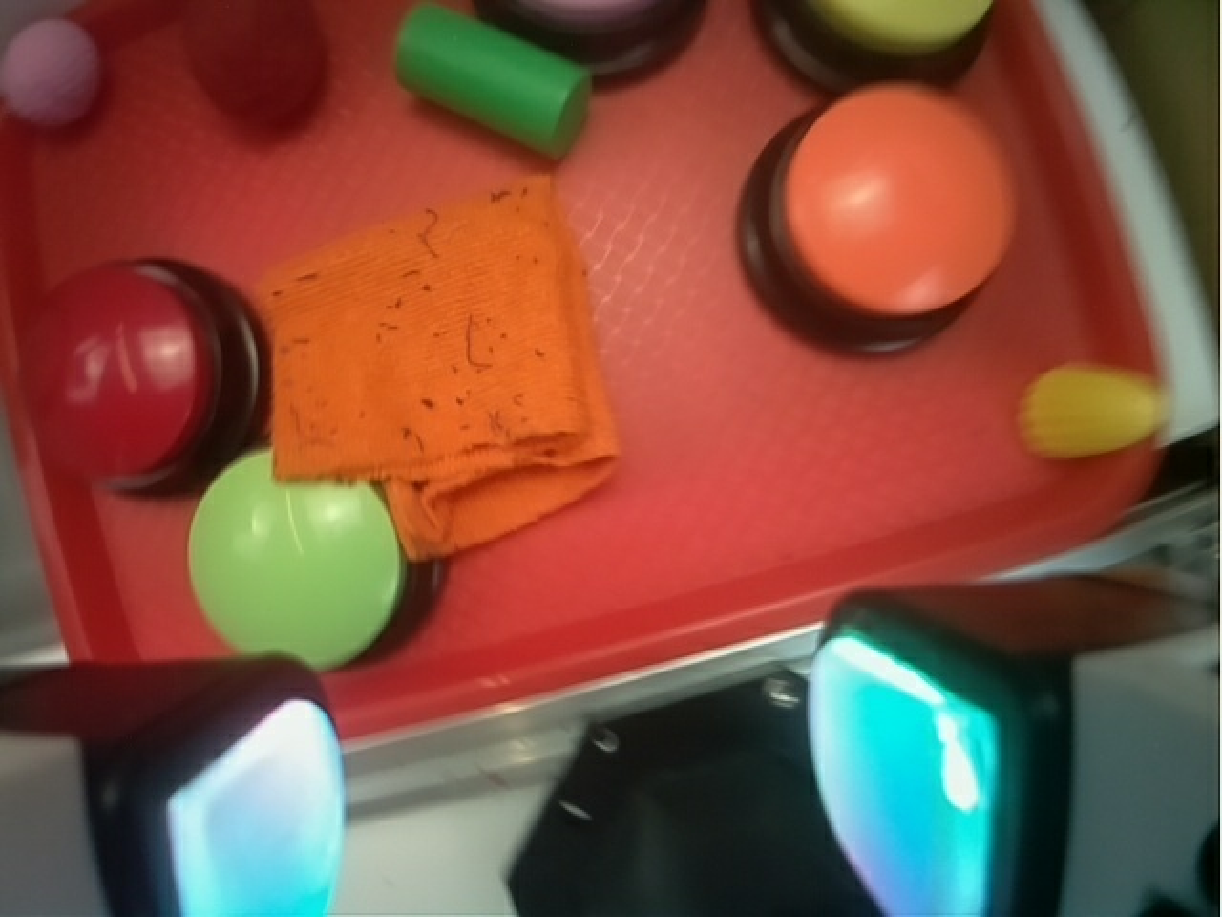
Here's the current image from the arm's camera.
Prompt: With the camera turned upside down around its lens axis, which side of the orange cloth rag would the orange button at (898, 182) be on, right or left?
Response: left

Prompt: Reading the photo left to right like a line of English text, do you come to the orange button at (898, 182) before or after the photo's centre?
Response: after

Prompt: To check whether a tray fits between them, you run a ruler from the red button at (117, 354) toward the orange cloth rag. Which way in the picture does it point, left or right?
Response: right

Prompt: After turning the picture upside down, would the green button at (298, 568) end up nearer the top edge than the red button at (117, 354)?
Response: yes

